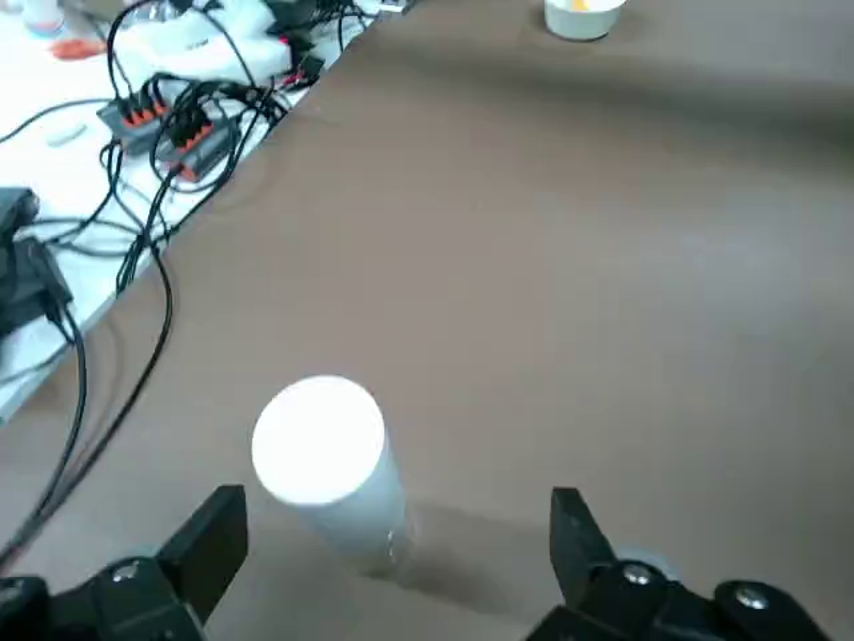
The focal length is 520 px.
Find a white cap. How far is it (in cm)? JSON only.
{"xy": [318, 440], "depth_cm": 23.0}
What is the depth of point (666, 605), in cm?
8.9
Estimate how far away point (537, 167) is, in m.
0.599
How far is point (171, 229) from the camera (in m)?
0.572
